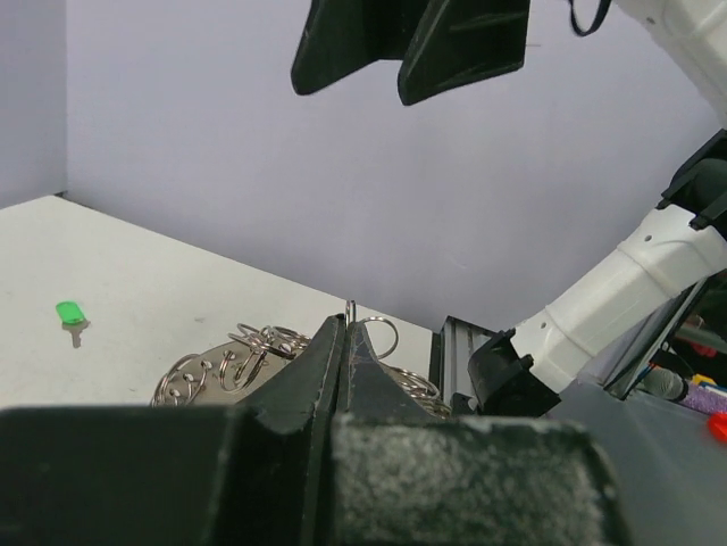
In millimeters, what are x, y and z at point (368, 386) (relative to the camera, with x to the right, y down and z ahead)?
(1, 22, 89)

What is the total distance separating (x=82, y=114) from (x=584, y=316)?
0.833 meters

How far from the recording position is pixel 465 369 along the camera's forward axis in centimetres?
67.5

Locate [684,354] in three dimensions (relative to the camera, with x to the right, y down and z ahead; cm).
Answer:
(83.7, 19.7, 114.3)

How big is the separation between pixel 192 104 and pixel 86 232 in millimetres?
264

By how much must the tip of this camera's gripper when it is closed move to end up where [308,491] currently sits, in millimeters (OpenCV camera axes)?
(-2, 10, -92)

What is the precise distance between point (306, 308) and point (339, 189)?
0.202 m

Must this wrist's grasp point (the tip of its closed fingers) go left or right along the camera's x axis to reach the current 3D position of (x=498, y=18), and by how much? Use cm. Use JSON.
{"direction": "right", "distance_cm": 6.8}

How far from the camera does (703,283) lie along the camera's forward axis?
0.652m

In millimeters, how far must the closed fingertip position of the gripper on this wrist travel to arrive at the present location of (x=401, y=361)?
512

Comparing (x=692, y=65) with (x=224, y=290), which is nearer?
(x=692, y=65)

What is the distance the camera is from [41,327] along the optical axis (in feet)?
1.632

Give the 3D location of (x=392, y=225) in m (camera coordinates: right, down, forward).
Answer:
(0.052, -0.086, 0.739)

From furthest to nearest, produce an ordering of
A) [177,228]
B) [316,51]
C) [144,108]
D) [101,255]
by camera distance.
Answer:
[177,228] → [144,108] → [101,255] → [316,51]

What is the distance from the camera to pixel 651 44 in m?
0.571

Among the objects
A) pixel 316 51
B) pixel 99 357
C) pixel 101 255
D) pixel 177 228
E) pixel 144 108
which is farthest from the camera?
pixel 177 228

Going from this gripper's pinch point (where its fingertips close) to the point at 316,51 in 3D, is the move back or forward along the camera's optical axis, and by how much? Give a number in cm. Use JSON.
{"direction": "forward", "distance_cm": 6.7}

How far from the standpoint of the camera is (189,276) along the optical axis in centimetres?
67.2

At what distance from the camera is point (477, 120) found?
650 millimetres

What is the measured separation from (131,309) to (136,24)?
45.1 centimetres

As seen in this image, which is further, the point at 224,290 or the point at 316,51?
the point at 224,290

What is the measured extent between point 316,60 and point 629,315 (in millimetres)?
367

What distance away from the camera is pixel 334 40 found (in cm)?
22.5

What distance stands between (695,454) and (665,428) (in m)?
0.050

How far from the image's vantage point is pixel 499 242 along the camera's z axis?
0.719 m

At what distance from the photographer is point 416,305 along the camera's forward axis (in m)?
0.790

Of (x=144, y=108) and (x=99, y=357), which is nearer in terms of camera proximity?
(x=99, y=357)
